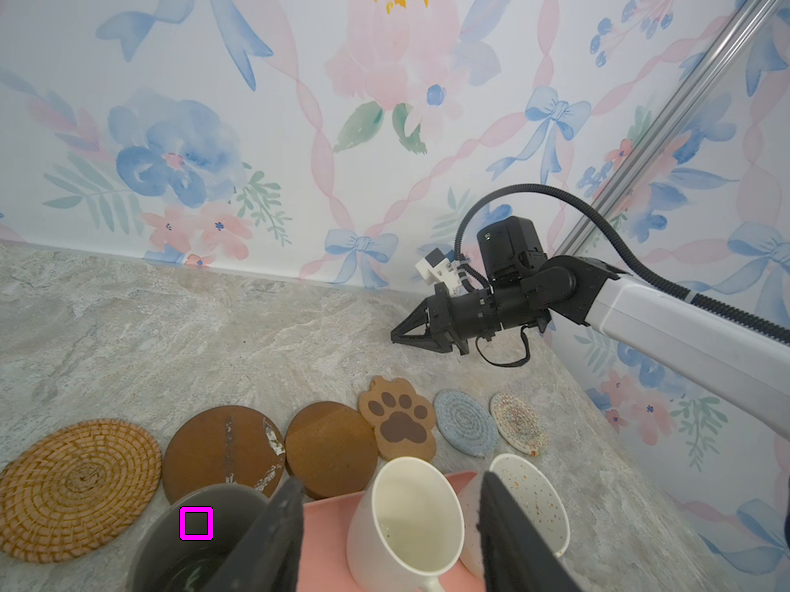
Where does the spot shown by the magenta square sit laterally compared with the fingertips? 0.127m left.
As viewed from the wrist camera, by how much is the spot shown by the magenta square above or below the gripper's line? 0.138m down.
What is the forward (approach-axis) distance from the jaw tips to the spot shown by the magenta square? Around 0.079m.
